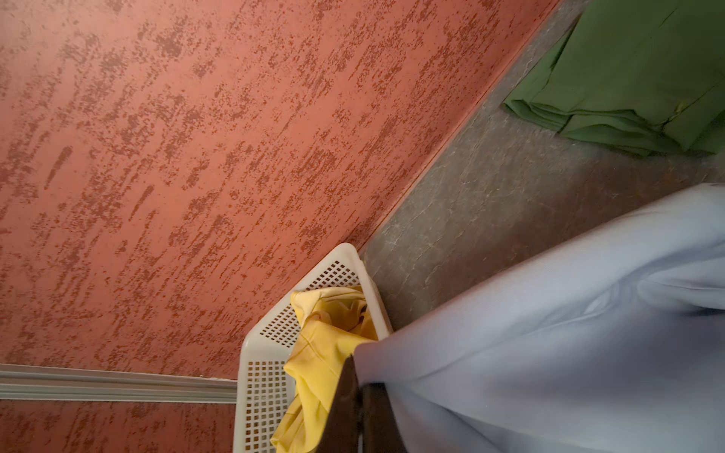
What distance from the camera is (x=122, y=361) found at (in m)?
0.49

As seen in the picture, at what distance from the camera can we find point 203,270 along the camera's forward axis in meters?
0.47

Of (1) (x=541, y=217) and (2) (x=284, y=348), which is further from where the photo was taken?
(2) (x=284, y=348)

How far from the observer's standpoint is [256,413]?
1.575 feet

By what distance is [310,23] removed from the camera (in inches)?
13.96

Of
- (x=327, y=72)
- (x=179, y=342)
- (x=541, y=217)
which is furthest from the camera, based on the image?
(x=179, y=342)

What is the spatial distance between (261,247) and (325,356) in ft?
0.85

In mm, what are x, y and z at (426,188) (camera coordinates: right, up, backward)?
(136, 71, -527)

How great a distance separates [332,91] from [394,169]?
0.645ft

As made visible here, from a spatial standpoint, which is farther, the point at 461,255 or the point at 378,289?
the point at 378,289

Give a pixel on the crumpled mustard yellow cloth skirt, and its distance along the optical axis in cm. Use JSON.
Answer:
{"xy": [318, 352], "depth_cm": 31.8}

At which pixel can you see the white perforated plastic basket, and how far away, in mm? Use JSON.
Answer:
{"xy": [266, 384], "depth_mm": 523}

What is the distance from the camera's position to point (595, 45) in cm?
37.9

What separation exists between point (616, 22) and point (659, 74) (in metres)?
0.12

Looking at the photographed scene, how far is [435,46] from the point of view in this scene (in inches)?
17.61

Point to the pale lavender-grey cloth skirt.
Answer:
(549, 333)

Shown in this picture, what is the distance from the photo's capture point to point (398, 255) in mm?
505

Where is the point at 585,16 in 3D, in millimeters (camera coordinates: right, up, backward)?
(358, 311, -405)

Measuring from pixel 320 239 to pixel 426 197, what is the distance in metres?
0.24

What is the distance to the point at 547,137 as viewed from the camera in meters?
0.40
